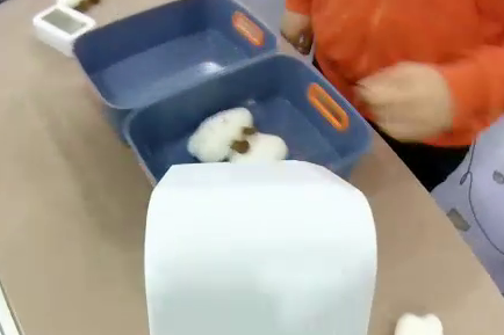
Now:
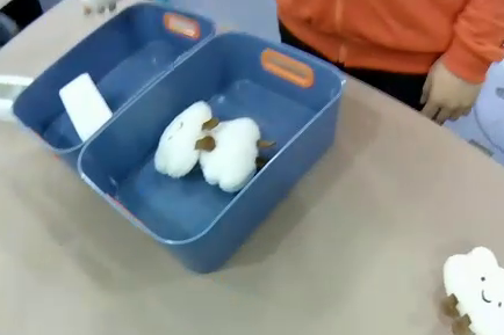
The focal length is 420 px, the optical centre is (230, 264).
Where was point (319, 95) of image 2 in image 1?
[346, 141]
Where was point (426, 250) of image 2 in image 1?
[388, 301]
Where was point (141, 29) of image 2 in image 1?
[207, 15]
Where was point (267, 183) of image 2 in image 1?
hidden
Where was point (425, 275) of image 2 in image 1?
[380, 321]
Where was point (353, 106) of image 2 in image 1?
[368, 157]
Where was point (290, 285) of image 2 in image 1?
hidden
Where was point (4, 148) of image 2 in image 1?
[45, 74]
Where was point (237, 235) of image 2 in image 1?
hidden
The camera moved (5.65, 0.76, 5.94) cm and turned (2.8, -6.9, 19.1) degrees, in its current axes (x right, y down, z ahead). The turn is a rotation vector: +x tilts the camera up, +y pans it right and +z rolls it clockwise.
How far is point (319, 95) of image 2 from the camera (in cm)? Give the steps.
Same point in image 1: (346, 141)
Lens distortion: too large to triangulate
Estimated depth ≈ 48.6 cm
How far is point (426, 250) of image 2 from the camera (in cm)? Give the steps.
Same point in image 1: (388, 301)
Lens distortion: too large to triangulate
Estimated depth ≈ 43.2 cm
